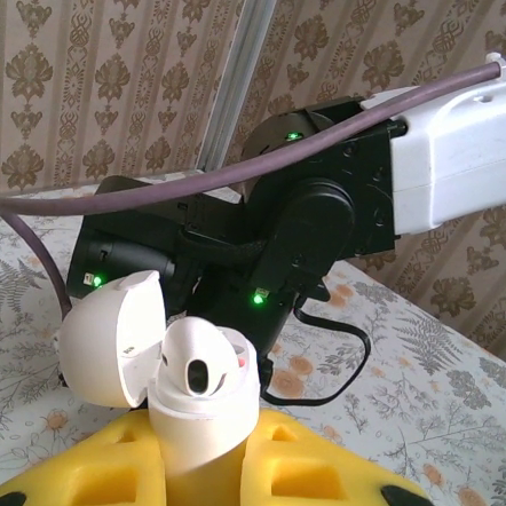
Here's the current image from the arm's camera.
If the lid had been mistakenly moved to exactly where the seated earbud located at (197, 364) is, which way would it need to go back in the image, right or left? left
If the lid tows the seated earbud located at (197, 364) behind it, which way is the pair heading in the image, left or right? left
